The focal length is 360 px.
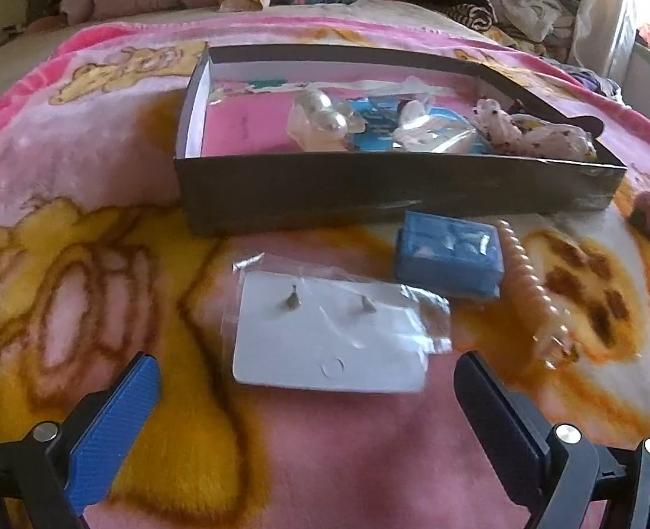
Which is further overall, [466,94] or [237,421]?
[466,94]

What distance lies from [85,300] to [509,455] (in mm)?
157

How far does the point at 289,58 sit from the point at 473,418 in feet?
1.085

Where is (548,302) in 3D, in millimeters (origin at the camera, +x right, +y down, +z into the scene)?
(93, 16, 130)

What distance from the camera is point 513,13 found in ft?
4.004

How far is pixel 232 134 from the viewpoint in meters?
0.229

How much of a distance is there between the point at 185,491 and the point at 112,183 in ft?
0.560

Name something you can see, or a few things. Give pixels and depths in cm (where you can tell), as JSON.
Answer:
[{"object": "peach spiral bracelet", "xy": [532, 289]}, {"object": "small blue case", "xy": [450, 254], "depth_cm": 13.0}, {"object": "dark shallow box", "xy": [364, 183], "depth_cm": 15.6}, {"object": "pink bear-print blanket", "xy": [69, 295], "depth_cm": 12.5}, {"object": "clear sleeve", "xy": [340, 340]}]

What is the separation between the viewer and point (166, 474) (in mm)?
89

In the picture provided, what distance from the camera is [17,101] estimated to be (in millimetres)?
288

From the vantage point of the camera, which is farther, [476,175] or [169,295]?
[476,175]

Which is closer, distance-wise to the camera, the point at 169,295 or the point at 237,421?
the point at 237,421

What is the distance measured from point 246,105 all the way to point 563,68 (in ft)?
5.426

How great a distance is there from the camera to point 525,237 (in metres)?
0.179

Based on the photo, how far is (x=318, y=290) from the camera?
0.410ft

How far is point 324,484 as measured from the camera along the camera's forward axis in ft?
0.310

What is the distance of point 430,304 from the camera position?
12.7 centimetres

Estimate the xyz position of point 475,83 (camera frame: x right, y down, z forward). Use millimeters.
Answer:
(174, -203, 351)
